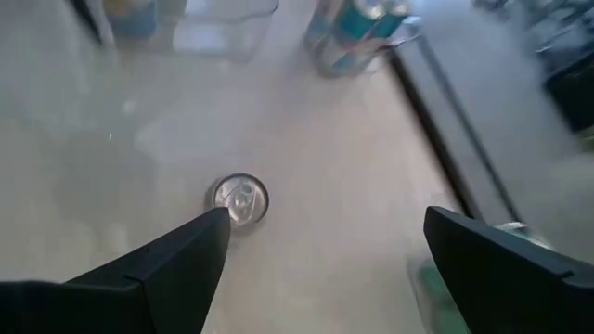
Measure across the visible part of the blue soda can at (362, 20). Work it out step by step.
Real size ≈ 6.5 cm
Edges: (336, 20), (379, 20)
Apparent size = 379 - 336 = 43 px
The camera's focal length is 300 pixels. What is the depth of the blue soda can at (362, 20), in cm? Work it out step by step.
Depth = focal length × real size / apparent size = 300 × 6.5 / 43 = 45.3 cm
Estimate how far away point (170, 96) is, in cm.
42.3
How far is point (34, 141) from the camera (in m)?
0.348
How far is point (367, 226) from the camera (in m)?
0.457
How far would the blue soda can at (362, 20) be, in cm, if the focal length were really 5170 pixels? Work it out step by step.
Depth = focal length × real size / apparent size = 5170 × 6.5 / 43 = 781.5 cm
